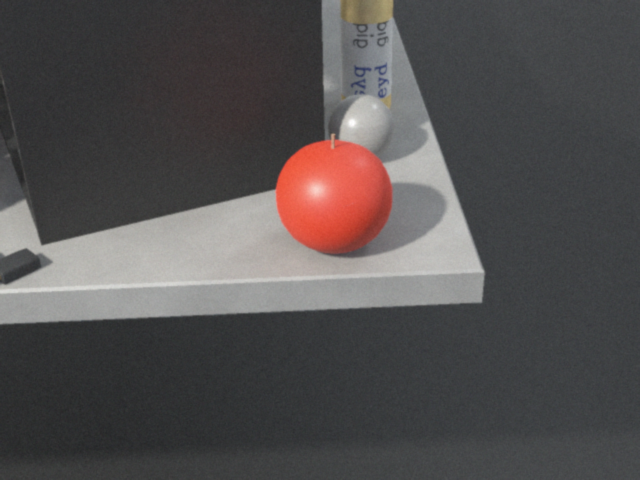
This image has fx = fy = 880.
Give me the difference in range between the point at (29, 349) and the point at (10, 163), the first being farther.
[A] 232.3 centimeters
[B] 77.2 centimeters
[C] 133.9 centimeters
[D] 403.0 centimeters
B
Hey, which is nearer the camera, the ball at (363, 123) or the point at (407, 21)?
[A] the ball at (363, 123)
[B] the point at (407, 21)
A
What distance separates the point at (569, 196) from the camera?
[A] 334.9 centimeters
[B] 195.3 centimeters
B
